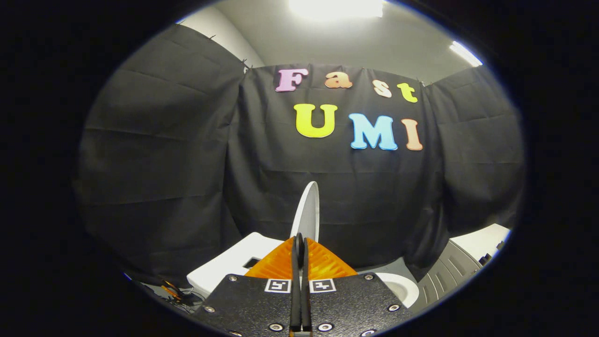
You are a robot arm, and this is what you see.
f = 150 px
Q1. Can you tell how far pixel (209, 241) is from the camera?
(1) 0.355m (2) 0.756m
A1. 2

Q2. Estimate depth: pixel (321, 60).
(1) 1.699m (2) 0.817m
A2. 1

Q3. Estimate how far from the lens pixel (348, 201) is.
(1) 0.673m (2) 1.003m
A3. 2

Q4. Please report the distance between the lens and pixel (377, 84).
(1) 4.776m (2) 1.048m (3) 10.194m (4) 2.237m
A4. 2

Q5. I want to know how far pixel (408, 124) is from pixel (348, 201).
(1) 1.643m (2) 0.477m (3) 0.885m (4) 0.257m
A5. 3

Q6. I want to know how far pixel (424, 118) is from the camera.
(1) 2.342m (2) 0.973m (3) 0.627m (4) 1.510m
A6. 2

